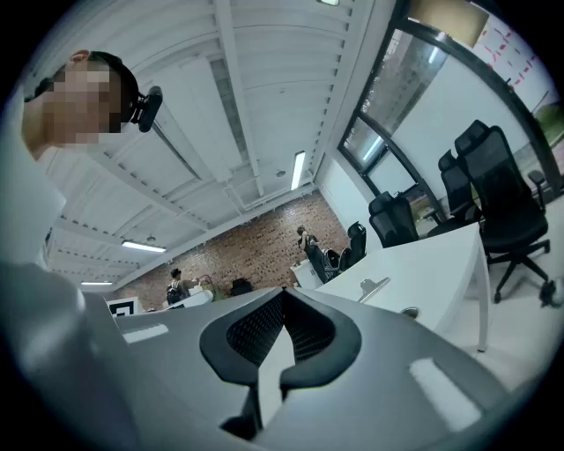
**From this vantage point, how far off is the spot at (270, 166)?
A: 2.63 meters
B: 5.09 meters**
A

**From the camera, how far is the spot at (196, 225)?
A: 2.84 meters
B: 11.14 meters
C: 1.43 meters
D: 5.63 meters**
A

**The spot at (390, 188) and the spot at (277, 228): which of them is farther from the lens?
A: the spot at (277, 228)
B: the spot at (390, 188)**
A

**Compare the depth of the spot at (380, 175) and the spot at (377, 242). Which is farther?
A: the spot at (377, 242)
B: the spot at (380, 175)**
A

